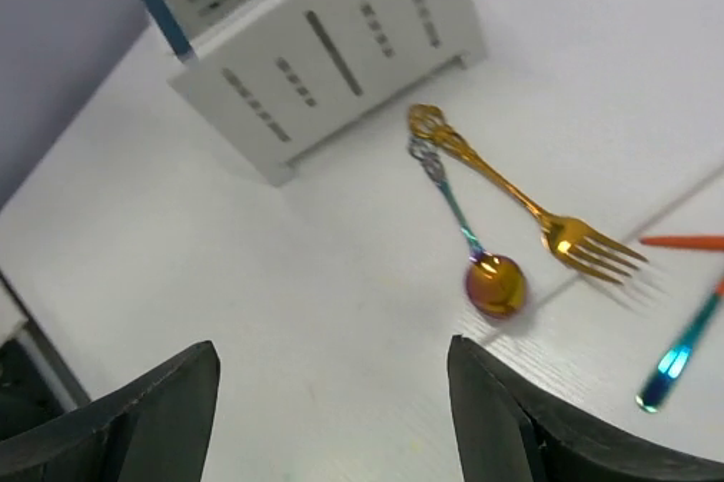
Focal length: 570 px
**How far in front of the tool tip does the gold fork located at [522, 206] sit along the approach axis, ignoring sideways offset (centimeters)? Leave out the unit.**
18.2

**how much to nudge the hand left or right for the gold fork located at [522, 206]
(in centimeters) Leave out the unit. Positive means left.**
-11.4

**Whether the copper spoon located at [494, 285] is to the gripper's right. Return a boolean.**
True

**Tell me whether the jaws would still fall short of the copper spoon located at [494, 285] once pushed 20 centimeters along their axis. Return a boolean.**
False

